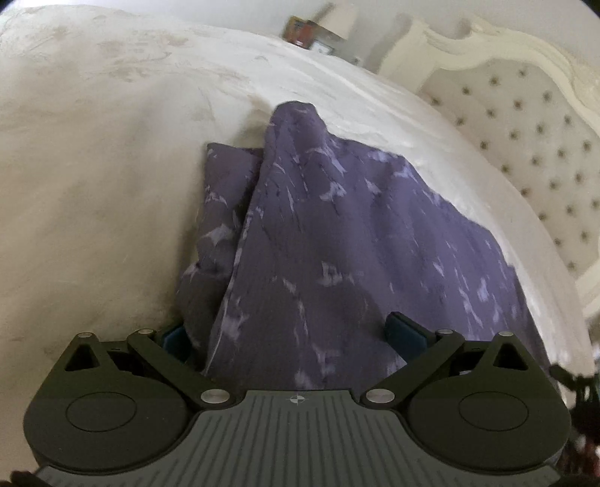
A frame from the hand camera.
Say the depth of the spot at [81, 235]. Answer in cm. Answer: 10.9cm
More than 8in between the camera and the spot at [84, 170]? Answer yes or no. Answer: No
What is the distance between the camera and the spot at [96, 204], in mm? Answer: 122mm
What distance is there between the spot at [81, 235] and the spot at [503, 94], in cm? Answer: 152.7cm
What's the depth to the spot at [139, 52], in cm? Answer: 23.4cm
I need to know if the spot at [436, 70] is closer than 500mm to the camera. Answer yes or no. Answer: No
